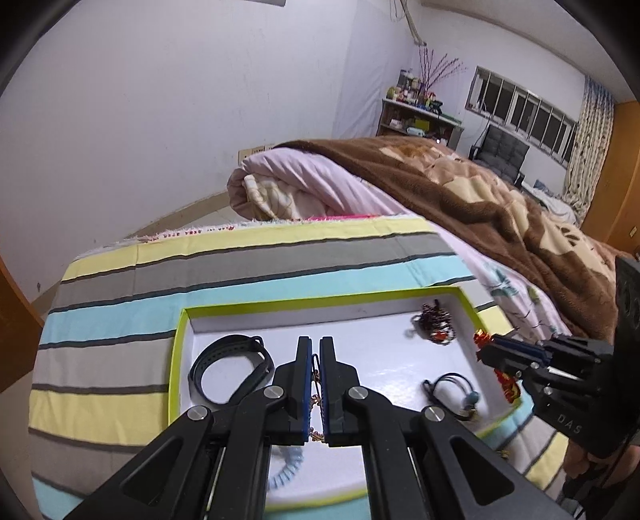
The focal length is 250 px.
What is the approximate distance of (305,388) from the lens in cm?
8.3

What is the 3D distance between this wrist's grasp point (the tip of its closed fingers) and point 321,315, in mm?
90

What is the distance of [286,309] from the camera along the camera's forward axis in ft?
0.68

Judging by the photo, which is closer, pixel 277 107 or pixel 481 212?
pixel 481 212

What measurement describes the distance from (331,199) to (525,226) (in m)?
0.62

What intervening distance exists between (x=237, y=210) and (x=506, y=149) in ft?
7.61

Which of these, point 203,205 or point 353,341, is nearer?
point 353,341

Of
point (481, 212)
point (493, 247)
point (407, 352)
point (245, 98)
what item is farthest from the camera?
point (245, 98)

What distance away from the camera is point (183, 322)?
173mm

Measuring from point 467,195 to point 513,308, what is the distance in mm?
368

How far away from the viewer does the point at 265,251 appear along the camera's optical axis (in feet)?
0.94

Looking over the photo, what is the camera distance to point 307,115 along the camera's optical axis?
133.0cm

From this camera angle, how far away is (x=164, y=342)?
0.19m

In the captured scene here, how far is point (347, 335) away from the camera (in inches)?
8.71

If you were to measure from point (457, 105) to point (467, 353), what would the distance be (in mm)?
2597

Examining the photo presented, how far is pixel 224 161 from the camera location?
1.12 metres

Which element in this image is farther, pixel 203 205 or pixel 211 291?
pixel 203 205

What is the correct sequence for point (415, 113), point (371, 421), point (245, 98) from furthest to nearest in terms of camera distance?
point (415, 113), point (245, 98), point (371, 421)

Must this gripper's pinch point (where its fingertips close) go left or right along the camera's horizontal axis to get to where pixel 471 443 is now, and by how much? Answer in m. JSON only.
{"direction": "right", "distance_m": 0.044}

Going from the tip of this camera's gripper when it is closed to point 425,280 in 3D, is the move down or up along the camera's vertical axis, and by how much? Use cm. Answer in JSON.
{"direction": "up", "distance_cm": 3.4}

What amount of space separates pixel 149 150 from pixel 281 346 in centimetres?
108.7

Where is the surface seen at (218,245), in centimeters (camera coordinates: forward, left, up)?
(28.1, 12.1, 4.1)

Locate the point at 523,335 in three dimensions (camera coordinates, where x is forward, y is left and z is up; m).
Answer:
(0.380, -0.442, -0.121)

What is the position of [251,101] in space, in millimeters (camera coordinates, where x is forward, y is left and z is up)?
(994, 344, 917)

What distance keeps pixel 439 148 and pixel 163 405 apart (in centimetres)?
149.5

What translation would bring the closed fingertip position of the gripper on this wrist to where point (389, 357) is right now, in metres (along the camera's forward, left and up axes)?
(0.079, -0.065, -0.036)

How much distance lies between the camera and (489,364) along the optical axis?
0.489 feet
